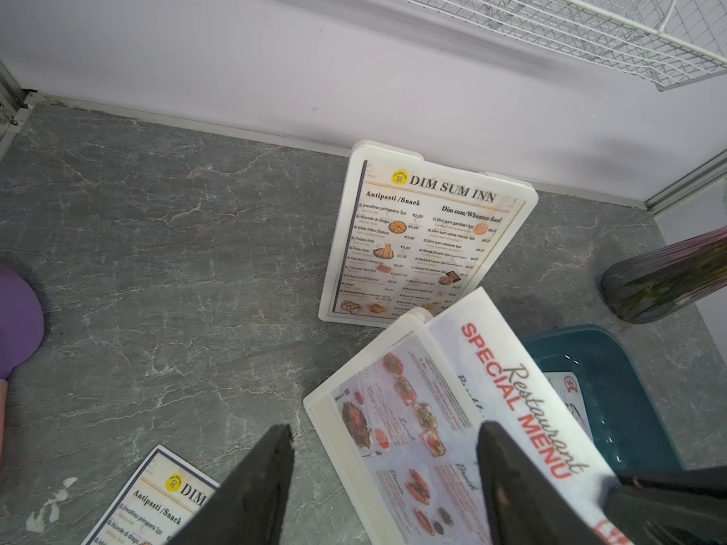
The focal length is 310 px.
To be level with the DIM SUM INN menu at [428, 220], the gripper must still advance 8.1 in.
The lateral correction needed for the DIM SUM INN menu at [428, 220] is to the right.
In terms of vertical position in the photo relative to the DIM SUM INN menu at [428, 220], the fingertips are further down.
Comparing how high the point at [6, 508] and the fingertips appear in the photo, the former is lower.
